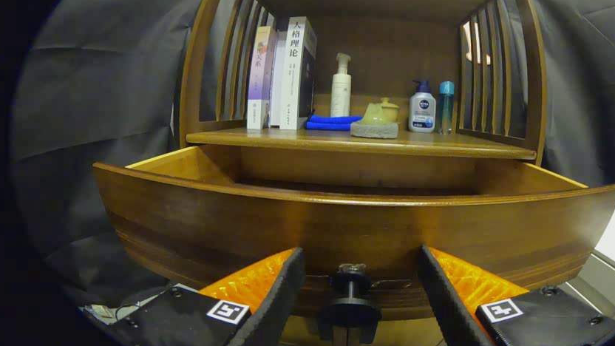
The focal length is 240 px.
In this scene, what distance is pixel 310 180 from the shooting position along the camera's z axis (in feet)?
1.581

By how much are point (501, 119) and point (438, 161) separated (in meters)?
0.157

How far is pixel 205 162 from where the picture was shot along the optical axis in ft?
1.205

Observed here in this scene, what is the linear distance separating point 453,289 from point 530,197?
0.329 feet

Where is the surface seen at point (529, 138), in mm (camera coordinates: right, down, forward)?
(325, -54, 244)

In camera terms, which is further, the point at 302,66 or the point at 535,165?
the point at 302,66

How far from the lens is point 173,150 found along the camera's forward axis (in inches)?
36.43

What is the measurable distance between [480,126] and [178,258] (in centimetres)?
57.4

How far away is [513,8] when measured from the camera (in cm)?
66.3

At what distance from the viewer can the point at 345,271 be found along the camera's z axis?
0.479 ft

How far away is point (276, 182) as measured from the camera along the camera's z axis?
1.604 feet

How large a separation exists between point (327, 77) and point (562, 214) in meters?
0.608

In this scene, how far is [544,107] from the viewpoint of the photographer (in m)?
0.206

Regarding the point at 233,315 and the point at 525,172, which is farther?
the point at 525,172

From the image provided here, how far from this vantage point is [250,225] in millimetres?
156

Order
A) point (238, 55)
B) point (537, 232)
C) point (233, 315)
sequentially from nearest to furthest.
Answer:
point (233, 315) → point (537, 232) → point (238, 55)

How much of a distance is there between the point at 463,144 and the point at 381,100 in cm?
28.4

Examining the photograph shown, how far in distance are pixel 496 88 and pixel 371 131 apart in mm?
291

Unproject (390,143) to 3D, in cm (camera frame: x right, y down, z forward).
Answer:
(10.2, -4.1, 28.5)

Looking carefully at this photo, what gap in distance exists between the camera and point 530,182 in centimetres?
22.0

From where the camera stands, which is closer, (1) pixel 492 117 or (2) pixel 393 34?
(1) pixel 492 117

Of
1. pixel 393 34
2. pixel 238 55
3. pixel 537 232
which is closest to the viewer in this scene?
pixel 537 232

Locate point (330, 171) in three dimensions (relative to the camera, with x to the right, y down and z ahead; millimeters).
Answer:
(43, -4, 468)
